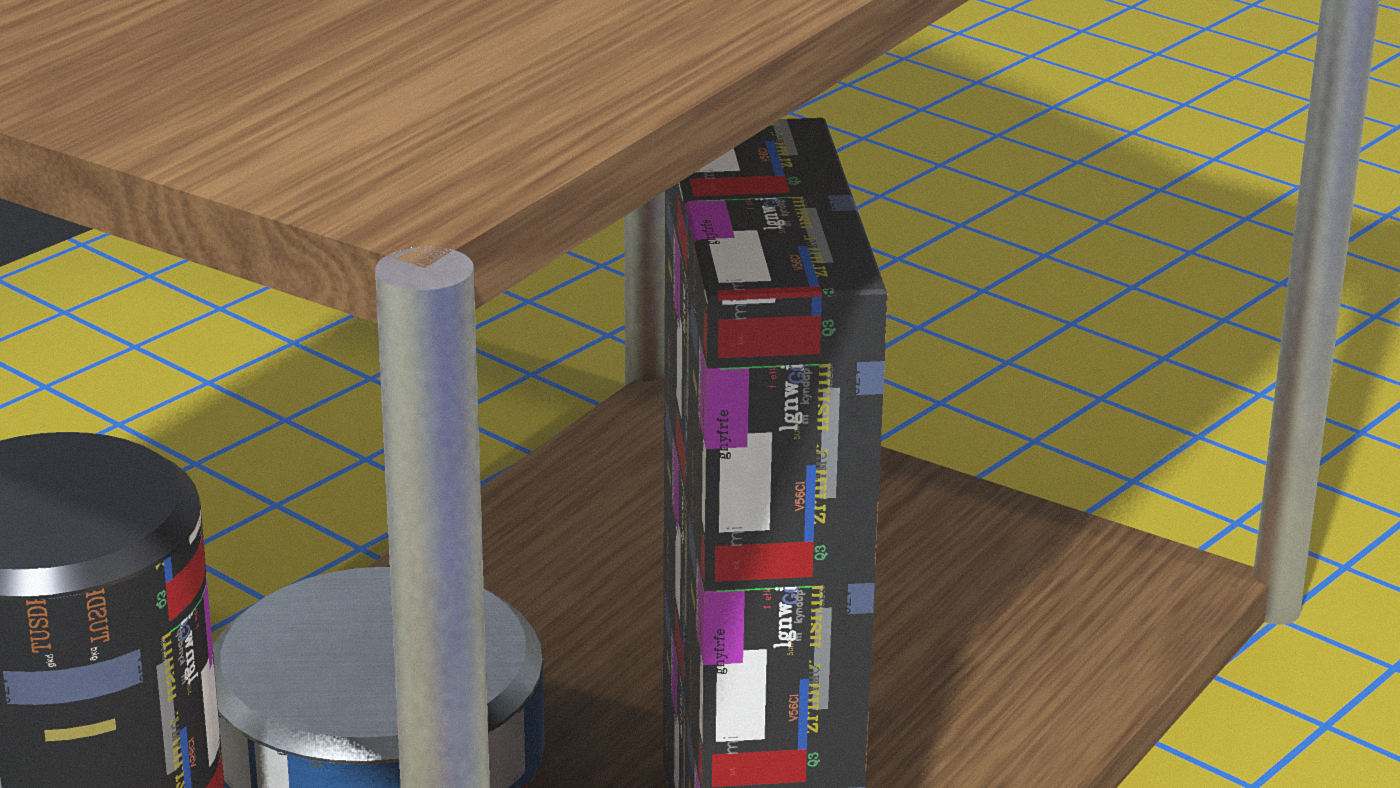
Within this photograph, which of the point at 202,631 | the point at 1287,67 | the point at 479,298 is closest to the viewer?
the point at 479,298

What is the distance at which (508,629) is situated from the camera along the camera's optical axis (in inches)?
29.54

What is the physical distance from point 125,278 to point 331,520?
0.18 meters

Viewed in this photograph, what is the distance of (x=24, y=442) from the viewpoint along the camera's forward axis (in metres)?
0.66

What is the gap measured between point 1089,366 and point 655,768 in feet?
0.92

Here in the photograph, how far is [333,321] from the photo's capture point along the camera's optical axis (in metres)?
1.00

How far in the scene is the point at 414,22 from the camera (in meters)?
0.52

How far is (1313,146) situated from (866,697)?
221 millimetres

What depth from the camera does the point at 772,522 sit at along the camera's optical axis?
24.49 inches

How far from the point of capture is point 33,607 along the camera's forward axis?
24.07 inches

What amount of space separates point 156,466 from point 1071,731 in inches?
10.30

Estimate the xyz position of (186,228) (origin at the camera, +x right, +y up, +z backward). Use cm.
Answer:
(-8.1, 2.6, -46.3)

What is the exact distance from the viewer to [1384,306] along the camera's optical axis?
3.337 feet

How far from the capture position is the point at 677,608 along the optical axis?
2.282 ft

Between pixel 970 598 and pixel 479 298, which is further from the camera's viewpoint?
pixel 970 598

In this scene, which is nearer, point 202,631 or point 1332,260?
point 202,631

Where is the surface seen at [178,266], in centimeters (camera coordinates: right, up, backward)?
(-18.4, 4.5, -103.5)
